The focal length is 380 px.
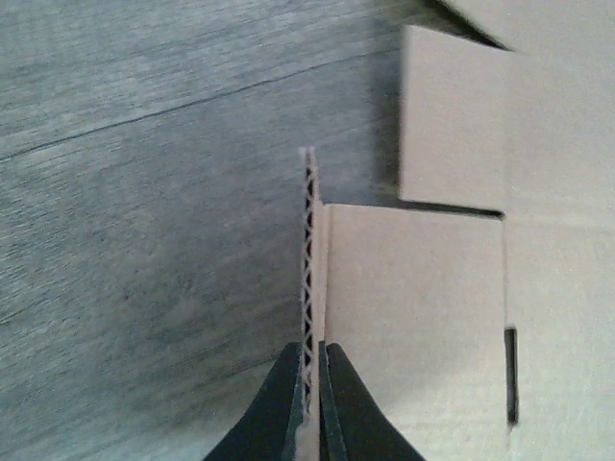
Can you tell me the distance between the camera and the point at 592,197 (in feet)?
0.460

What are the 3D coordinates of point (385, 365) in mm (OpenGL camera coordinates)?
(24, -40, -112)

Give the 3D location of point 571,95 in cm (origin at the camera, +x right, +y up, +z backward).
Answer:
(10.5, 5.4, -14.7)

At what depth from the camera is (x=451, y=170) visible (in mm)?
130

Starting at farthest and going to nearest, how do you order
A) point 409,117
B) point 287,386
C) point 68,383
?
point 409,117
point 68,383
point 287,386

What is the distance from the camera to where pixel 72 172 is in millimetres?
109

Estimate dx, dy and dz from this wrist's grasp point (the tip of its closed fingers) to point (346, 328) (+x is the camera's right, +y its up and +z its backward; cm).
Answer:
(1.0, 0.6, -1.5)

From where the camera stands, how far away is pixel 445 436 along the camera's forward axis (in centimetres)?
11.5

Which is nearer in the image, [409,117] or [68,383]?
[68,383]

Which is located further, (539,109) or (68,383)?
(539,109)

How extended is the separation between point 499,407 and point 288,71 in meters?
0.130

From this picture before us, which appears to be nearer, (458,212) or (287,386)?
(287,386)

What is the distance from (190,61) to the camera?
12.1 centimetres

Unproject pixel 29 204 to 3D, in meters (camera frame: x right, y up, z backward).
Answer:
(-0.079, 0.008, -0.105)

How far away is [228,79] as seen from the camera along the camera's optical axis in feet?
0.400

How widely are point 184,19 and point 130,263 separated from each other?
8.1 cm

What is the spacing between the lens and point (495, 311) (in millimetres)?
125

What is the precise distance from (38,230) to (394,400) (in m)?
0.114

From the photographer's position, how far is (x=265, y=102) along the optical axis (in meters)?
0.123

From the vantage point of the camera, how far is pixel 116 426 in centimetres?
10.0

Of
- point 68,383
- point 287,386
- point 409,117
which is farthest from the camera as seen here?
point 409,117

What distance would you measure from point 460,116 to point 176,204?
10.2 cm

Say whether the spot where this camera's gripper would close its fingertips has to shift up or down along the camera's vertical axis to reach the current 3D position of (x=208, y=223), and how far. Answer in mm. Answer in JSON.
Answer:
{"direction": "up", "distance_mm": 37}

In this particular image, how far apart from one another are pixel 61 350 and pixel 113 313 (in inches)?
0.63

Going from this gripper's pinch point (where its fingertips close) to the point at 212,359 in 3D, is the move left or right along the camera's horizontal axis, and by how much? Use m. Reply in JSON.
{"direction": "left", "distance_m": 0.028}

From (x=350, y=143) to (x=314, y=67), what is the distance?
0.029 metres

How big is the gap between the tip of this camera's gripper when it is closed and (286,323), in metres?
0.020
